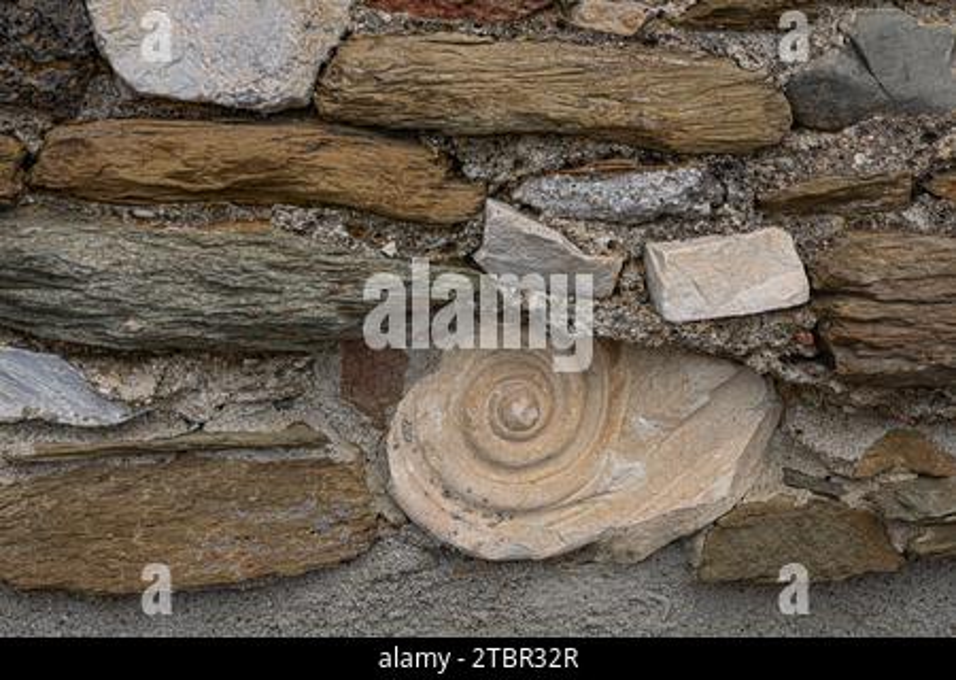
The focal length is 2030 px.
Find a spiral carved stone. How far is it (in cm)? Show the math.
Location: (576, 451)
Opposite edges: (389, 464), (772, 430)
Size in pixels = √((772 - 389)² + (464 - 430)²) = 385 px
Actual size ≈ 31.2 cm
Depth = focal length × actual size / size in pixels = 2030 × 31.2 / 385 = 164.5 cm
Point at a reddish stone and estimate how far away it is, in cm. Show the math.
Location: (372, 379)
Opposite edges: (353, 341), (387, 411)
Size in pixels = √((387 - 353)² + (411 - 341)²) = 78 px
Actual size ≈ 6.3 cm
Depth = focal length × actual size / size in pixels = 2030 × 6.3 / 78 = 164.0 cm
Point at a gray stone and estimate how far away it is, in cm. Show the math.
Location: (623, 194)
Opposite edges: (515, 196), (723, 192)
Size in pixels = √((723 - 515)² + (196 - 192)²) = 208 px
Actual size ≈ 16.0 cm
Depth = focal length × actual size / size in pixels = 2030 × 16.0 / 208 = 156.2 cm
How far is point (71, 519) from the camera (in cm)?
159.1
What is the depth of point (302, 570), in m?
1.631
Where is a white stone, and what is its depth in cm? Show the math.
Location: (725, 275)
Opposite edges: (649, 281), (806, 273)
Size in pixels = √((806 - 649)² + (281 - 273)²) = 157 px
Actual size ≈ 12.2 cm
Depth = focal length × actual size / size in pixels = 2030 × 12.2 / 157 = 157.7 cm
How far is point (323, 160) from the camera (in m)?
1.530
